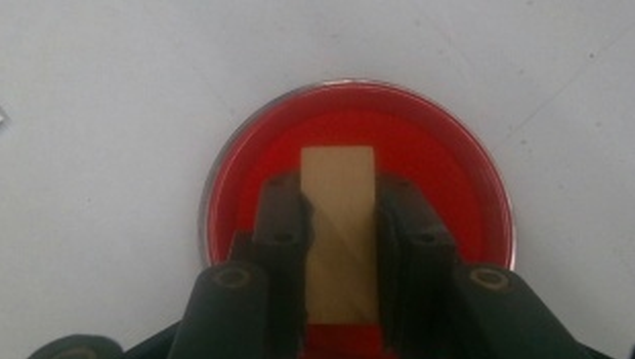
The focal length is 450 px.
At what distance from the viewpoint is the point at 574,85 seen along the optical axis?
14.1 centimetres

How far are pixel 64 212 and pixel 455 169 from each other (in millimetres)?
107

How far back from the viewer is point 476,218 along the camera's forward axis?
11.5cm

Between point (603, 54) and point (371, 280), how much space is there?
0.113 meters

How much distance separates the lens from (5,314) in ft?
0.370

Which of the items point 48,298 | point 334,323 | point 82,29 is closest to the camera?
point 334,323

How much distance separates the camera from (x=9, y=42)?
133mm

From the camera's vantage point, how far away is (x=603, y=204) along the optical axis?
0.432 feet

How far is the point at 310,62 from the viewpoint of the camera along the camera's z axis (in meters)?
0.137

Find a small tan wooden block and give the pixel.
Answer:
[339,232]

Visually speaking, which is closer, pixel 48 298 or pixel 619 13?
pixel 48 298

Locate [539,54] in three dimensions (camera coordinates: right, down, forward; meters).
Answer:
(0.069, -0.039, 0.143)

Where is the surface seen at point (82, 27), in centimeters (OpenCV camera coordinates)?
(-7.3, -4.7, 13.6)

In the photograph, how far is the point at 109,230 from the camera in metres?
0.120

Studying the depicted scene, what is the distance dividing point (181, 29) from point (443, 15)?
0.082 metres

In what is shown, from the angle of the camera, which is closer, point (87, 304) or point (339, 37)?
point (87, 304)

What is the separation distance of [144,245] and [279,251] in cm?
6.3

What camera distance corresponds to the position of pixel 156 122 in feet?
0.424
